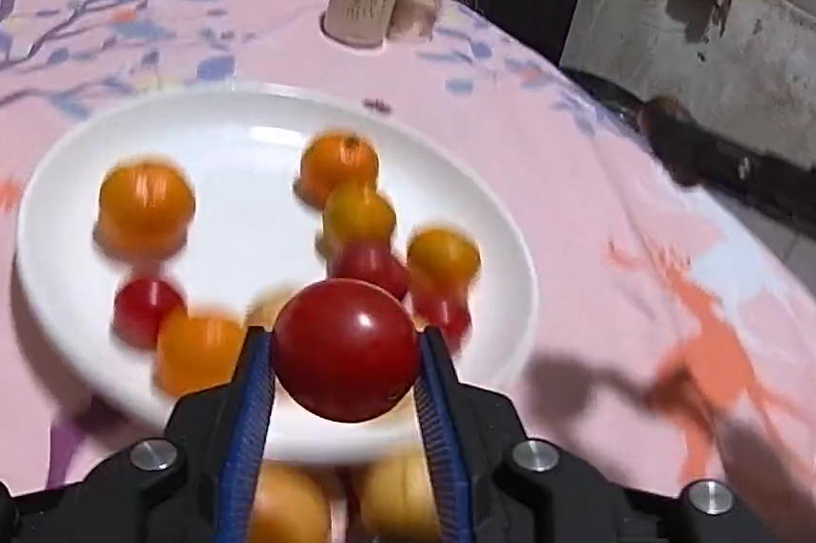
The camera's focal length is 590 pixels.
If you stood in front of the camera looking at it, would the white plate at (235, 138) be on your left?
Options: no | yes
no
Hit the white plate at (235, 138) sideways toward the nearest side edge of the frame. Which way is that, right or left?
Options: right | left
left
